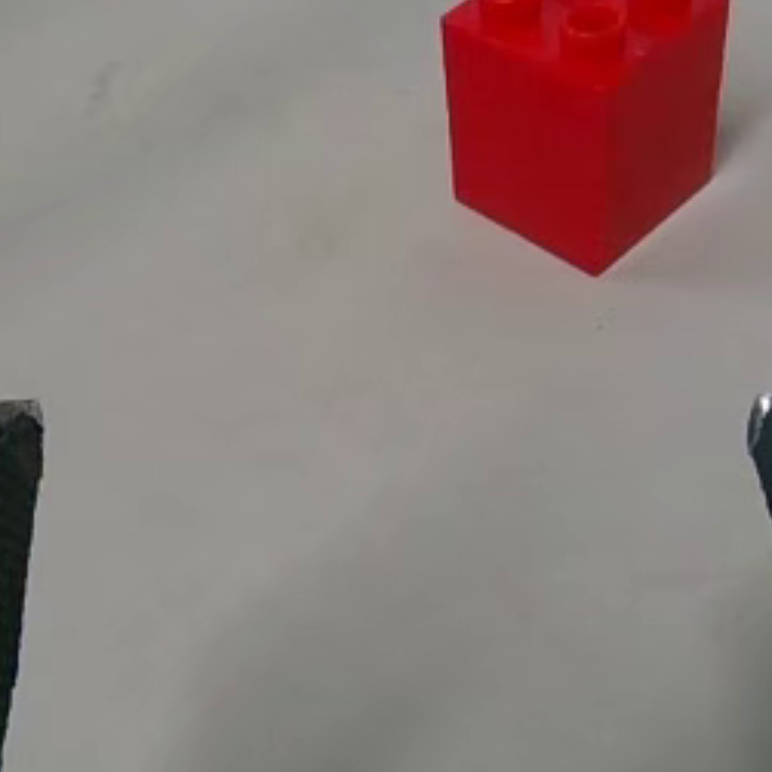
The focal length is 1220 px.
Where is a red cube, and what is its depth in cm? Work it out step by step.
Position in the image: (582, 53)
Endpoints: (446, 83), (716, 111)
Span in pixels = √((716 - 446)² + (111 - 83)²) = 271 px
Physical span ≈ 4.1 cm
Depth = focal length × physical span / span in pixels = 1220 × 4.1 / 271 = 18.5 cm
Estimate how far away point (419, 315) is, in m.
0.189
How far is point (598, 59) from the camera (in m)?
0.168
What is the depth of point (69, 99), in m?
0.245
